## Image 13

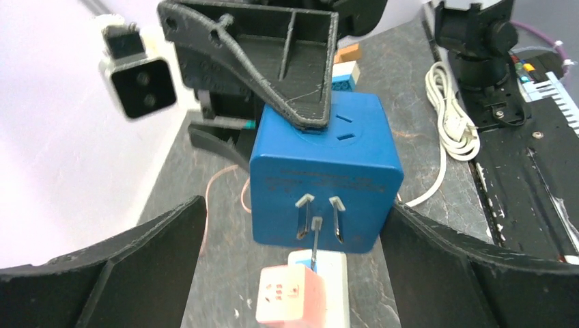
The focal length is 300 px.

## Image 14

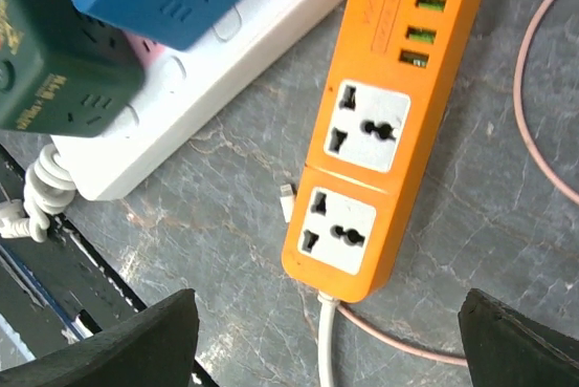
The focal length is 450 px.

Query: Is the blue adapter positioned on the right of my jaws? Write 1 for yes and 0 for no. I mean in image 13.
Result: 1
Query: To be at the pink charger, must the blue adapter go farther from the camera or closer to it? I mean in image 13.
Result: farther
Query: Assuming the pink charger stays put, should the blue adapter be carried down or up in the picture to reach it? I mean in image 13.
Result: down
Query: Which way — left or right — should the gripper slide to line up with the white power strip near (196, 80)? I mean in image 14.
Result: left
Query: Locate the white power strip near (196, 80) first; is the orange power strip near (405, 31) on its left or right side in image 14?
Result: right
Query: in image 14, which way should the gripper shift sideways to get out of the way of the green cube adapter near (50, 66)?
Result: right
